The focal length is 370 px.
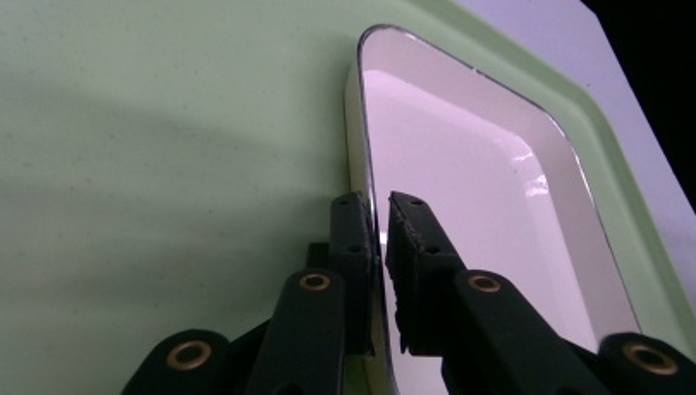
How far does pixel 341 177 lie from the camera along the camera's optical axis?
127 mm

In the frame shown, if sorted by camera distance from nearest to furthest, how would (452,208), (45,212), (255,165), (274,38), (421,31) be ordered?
(45,212) → (255,165) → (274,38) → (452,208) → (421,31)

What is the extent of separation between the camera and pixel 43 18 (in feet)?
0.30

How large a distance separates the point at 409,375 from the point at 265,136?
0.263 ft

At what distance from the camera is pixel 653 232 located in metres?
0.26

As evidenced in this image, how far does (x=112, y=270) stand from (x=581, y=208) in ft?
0.68

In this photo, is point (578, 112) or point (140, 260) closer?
point (140, 260)

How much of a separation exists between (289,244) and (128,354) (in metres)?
0.05

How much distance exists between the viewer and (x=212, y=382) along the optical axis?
4.8cm

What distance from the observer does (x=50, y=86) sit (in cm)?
8.6

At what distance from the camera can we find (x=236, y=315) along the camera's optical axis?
0.296 feet

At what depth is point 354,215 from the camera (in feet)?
0.28

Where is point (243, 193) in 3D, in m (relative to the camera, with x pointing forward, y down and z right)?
(0.104, -0.001, -0.029)

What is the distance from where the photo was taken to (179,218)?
0.299 ft

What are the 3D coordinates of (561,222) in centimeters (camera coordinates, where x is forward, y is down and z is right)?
(19.8, 1.3, 11.3)

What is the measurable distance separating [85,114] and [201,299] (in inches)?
2.08

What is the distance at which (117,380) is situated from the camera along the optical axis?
0.07 meters

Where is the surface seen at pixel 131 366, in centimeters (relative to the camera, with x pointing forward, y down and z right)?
(7.4, 3.5, -4.4)

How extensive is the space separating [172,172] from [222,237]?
0.02 metres

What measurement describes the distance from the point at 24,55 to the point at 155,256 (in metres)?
0.06

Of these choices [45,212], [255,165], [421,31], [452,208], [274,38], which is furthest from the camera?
[421,31]

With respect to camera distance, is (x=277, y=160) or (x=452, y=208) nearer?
(x=277, y=160)
